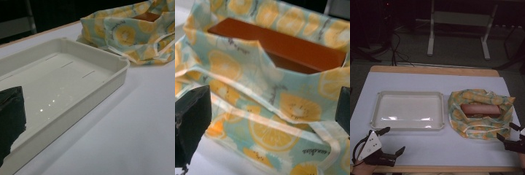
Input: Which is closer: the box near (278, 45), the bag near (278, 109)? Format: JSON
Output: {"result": "bag"}
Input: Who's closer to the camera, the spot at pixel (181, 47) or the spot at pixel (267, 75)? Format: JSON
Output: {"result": "spot at pixel (267, 75)"}
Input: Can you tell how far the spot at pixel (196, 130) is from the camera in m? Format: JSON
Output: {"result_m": 0.075}
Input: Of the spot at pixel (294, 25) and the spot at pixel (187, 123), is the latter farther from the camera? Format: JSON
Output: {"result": false}
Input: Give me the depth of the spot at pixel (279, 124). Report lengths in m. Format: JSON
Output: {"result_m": 0.157}
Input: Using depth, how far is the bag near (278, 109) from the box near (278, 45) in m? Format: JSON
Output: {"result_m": 0.082}
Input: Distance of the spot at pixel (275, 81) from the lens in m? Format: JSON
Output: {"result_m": 0.143}
